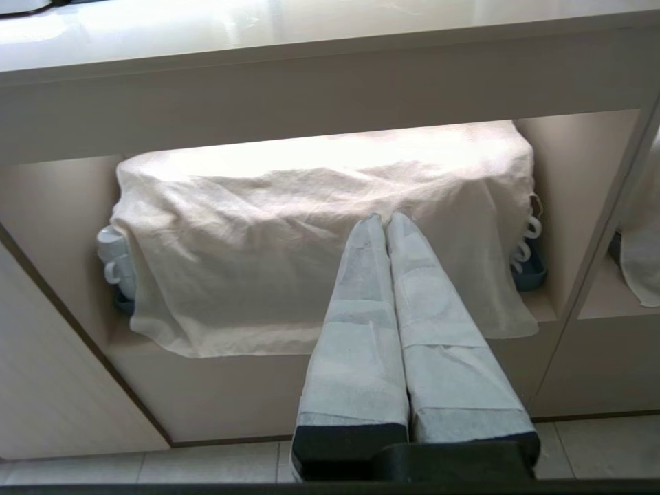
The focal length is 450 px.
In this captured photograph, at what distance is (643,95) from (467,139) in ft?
1.107

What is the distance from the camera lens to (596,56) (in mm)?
450

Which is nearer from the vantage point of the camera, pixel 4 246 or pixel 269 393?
pixel 4 246

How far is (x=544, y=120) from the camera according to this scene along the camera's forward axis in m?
0.740

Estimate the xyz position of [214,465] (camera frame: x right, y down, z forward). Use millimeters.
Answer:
(-267, 506, 1039)

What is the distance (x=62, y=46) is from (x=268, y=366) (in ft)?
1.906

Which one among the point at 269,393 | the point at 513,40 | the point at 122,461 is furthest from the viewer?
the point at 122,461

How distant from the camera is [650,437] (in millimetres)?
975

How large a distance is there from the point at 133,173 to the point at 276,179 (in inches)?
10.61

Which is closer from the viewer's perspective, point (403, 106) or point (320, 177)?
point (403, 106)

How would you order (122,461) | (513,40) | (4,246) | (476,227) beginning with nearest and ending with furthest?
(513,40), (4,246), (476,227), (122,461)

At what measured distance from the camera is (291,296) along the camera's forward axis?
2.619 ft

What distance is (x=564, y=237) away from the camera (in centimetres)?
71.1

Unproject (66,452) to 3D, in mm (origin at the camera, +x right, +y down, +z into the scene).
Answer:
(-612, 477, 1054)

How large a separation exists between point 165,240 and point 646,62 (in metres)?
0.714

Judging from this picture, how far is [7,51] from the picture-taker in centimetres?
51.2

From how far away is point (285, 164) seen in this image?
0.803 m

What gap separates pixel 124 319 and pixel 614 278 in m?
0.914

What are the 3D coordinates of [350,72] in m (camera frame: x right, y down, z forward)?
(0.021, -0.180, 0.462)

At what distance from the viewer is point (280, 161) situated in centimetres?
80.9

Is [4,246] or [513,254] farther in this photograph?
[513,254]

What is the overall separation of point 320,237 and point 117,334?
418mm

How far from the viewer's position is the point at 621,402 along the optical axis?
96.0 centimetres
